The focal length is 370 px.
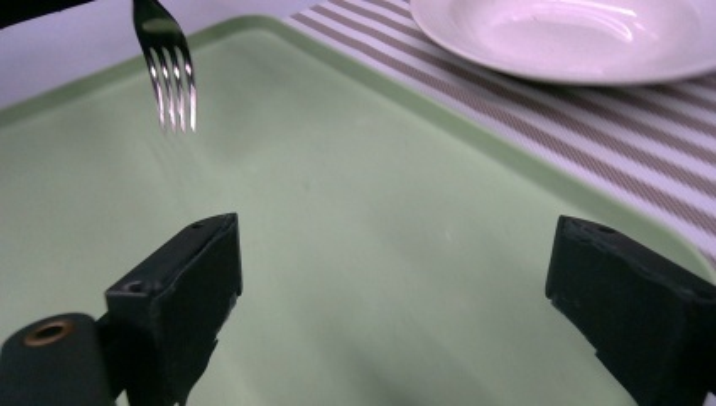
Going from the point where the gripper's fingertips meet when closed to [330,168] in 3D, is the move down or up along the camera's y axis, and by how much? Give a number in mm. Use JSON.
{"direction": "up", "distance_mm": 26}

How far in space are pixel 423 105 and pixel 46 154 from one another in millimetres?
249

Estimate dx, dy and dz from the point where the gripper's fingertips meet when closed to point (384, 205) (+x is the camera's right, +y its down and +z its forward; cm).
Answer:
(0.5, -0.5, 7.3)

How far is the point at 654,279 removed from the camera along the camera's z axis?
65 millimetres

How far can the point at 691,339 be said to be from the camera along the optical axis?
6.0 centimetres

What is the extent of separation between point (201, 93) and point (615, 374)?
0.937 feet

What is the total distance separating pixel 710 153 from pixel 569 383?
0.156m

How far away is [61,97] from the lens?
0.899ft

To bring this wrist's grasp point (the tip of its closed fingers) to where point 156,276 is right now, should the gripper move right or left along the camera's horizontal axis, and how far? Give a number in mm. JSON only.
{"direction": "left", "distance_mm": 43}

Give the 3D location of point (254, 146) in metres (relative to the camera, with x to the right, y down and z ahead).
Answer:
(-0.064, -0.035, 0.227)

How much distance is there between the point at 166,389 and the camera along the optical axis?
60mm

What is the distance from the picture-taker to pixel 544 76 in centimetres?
18.8

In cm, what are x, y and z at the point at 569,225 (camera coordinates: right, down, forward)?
(5.0, 0.5, 8.6)

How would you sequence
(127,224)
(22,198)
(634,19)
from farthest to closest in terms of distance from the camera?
(634,19)
(22,198)
(127,224)

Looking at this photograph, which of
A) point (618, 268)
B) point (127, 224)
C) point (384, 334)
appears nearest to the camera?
point (618, 268)

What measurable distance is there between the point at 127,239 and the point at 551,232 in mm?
209

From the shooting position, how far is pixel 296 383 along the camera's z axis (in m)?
0.136

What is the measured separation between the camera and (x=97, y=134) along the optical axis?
0.253m

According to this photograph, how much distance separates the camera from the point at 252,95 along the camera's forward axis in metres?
0.264

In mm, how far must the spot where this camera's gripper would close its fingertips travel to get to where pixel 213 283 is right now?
54

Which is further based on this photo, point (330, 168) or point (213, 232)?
point (330, 168)

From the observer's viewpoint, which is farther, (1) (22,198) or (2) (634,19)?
(2) (634,19)

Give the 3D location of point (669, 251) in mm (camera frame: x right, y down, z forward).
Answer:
(127, 20, 148)

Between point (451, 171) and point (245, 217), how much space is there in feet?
0.364

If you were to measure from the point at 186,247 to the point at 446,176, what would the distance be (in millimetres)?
147

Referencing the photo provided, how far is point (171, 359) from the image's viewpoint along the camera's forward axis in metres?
0.061

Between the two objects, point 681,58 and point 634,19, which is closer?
point 681,58
